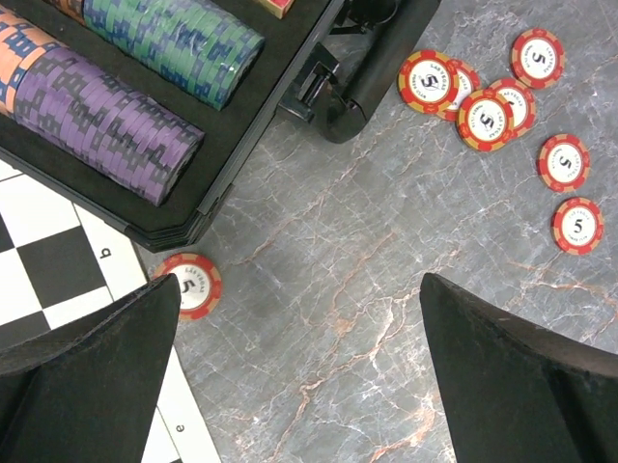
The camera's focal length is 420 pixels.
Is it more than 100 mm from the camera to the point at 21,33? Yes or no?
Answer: yes
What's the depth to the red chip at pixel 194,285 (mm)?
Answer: Relative to the camera, the red chip at pixel 194,285 sits at a depth of 244 mm.
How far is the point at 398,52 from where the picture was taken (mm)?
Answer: The point at 398,52 lies at roughly 243 mm from the camera.
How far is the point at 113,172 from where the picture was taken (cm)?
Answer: The camera is separated from the point at 113,172 by 17.5 cm.
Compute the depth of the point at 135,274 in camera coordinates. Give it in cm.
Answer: From the viewpoint of this photo, the point at 135,274 is 23.8 cm away.
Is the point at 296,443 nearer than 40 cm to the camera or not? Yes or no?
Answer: yes
